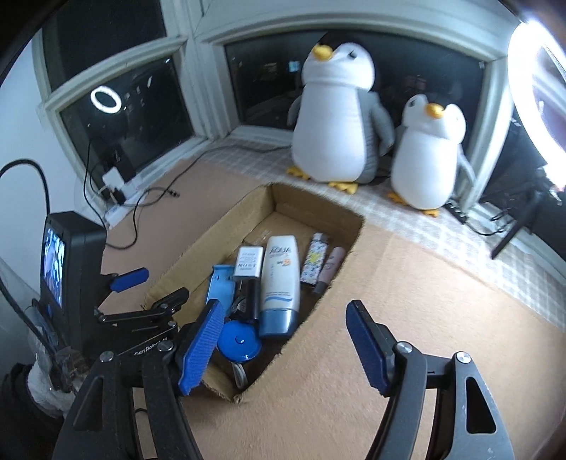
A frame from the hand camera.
Tell me how far into the scene point (116, 349) sits, measured from the camera. Answer: Approximately 109 millimeters.
what is the distance from camera to point (296, 150) minus the distance to point (367, 317) Answer: Approximately 310 millimeters.
Please tell me whether point (203, 91) or point (244, 123) is farther from the camera. Answer: Point (244, 123).
From this vantage point, how far off is point (305, 67)? Answer: Approximately 285 millimeters.
How far is point (341, 187) from me, looking through this camera? Answer: Approximately 395 millimeters.
what's the real distance point (203, 91) to point (305, 67) Answer: Approximately 381 millimeters.
